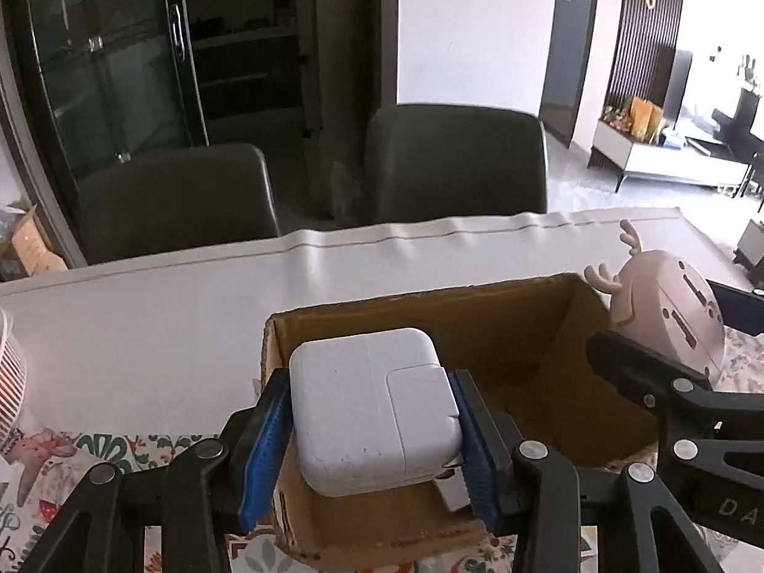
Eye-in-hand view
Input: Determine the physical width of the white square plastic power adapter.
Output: Around 44 mm.
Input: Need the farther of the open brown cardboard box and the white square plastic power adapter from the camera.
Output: The open brown cardboard box.
